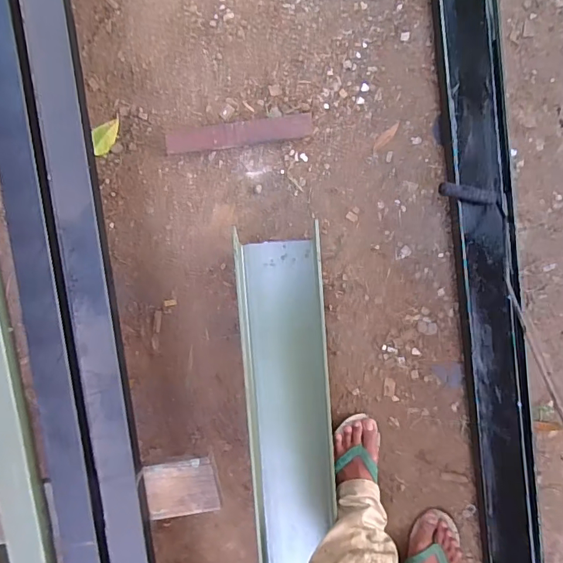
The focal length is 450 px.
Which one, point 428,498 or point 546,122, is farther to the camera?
point 428,498

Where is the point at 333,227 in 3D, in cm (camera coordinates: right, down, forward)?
(10.3, -10.8, 88.5)

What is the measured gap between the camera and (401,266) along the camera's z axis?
0.880 meters

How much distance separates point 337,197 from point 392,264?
0.172 m

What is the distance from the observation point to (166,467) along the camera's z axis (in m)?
0.718

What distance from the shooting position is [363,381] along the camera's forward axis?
915mm

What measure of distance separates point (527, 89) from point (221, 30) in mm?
593

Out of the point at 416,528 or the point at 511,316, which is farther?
the point at 416,528

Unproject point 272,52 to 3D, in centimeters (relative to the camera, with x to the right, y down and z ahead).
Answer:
(-1.6, -43.9, 86.0)

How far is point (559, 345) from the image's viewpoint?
0.877m

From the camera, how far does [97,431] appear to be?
69.1 cm

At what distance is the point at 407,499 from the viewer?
93.7 cm

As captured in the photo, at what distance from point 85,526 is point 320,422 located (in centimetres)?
43.9

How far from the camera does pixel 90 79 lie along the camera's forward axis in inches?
35.40

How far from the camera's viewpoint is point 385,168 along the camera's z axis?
34.29 inches

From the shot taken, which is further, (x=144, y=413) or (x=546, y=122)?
(x=144, y=413)

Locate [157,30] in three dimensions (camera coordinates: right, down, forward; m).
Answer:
(-0.242, -0.489, 0.883)

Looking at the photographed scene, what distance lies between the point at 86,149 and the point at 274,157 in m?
0.345

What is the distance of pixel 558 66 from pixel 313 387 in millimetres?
770

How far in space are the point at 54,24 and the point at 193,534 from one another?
96.9 cm

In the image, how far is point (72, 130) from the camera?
651mm
